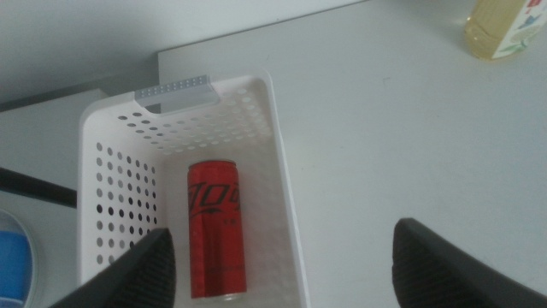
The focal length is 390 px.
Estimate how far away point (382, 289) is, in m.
0.396
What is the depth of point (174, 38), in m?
0.539
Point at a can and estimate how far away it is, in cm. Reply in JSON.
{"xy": [215, 228], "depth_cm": 39.0}
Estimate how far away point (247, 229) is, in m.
0.433
